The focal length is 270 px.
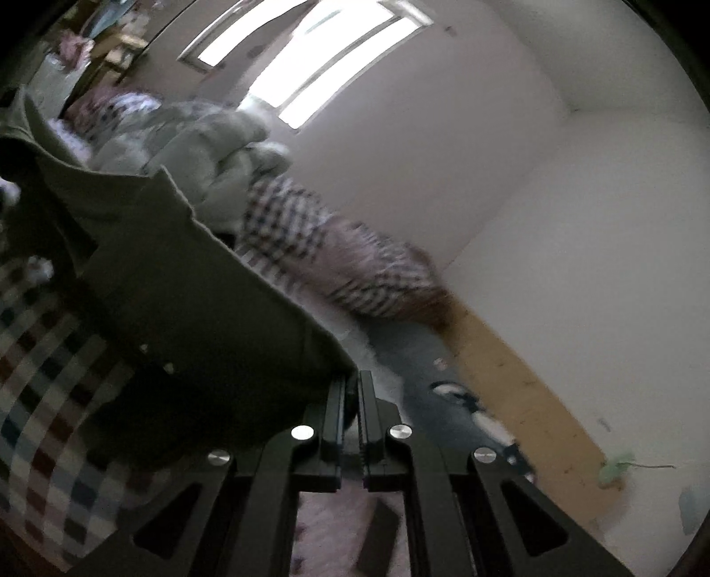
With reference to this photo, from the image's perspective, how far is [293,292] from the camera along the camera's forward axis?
0.904 meters

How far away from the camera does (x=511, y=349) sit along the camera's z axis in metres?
0.944

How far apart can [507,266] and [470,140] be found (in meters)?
0.798

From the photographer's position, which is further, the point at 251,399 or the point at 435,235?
the point at 435,235

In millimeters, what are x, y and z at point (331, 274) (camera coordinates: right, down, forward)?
(-68, -127, 1012)

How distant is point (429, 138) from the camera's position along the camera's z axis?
127.4cm

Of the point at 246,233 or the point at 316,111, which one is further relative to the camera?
the point at 316,111

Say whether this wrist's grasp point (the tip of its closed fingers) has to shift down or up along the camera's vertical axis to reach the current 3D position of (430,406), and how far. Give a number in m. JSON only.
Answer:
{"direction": "down", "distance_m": 0.234}

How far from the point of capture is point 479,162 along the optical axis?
4.456 feet

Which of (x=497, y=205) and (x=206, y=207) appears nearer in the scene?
(x=206, y=207)

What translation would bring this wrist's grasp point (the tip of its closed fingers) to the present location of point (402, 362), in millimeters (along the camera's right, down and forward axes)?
(184, 154, 810)

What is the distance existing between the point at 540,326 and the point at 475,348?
1.004 feet

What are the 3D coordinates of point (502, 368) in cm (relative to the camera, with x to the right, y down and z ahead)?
(59.2, 23.4, 92.3)

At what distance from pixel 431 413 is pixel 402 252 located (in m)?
0.742

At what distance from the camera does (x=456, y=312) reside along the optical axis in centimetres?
126.2

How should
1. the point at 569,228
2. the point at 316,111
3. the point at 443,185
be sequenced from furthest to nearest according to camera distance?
1. the point at 443,185
2. the point at 316,111
3. the point at 569,228

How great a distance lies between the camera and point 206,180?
0.537 meters

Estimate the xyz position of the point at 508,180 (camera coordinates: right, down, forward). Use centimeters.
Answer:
(103.2, -83.4, 142.4)

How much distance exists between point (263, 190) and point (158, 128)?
455 millimetres

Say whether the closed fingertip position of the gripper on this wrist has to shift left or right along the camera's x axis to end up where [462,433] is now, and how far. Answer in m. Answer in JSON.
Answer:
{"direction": "right", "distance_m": 0.271}

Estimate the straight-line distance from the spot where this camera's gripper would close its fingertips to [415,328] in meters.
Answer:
1.057

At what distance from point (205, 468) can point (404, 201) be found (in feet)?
5.087

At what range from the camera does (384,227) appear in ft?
4.858

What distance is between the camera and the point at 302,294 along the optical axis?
0.964m

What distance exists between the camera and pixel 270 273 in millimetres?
862

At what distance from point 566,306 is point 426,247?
90.3 centimetres

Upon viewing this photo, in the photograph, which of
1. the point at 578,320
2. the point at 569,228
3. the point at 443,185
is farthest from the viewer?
the point at 443,185
